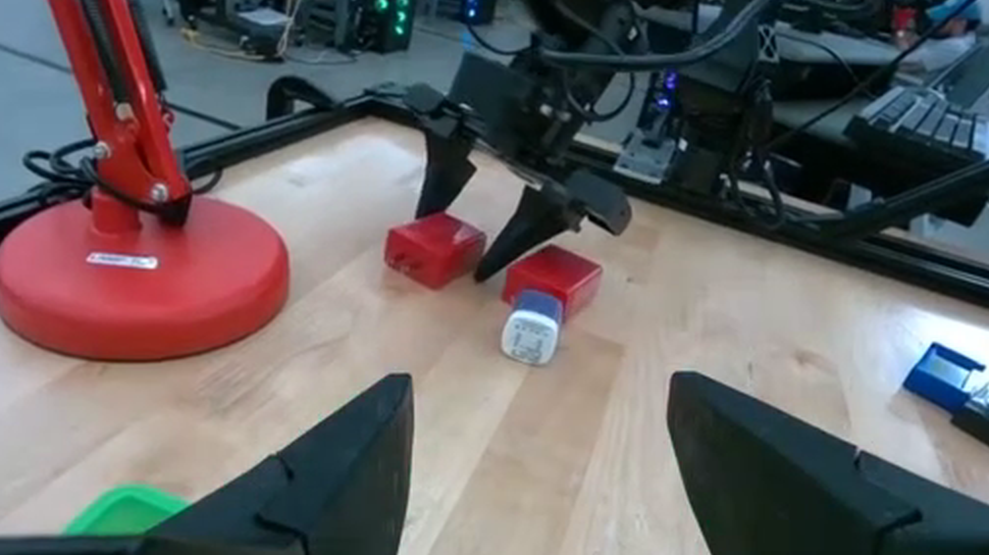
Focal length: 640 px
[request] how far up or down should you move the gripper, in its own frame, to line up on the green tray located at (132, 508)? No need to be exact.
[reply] The gripper should go 6 centimetres down.
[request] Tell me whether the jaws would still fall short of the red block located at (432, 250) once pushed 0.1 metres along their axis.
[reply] Yes
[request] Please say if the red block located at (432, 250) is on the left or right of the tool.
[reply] My answer: left.
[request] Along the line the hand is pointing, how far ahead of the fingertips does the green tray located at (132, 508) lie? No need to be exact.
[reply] It's 5 centimetres.
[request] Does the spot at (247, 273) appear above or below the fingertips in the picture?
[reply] In the picture, the spot at (247, 273) is above the fingertips.
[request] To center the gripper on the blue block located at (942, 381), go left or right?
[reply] I'd say right.
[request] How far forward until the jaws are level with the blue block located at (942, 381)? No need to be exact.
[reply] About 26 centimetres.
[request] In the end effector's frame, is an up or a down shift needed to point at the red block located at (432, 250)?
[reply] You'd move down.
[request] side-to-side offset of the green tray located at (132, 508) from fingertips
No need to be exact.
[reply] Around 11 centimetres left.
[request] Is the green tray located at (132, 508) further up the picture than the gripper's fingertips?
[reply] No.
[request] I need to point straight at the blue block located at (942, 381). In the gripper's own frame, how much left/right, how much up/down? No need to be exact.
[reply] You'd move 29 centimetres right and 14 centimetres down.
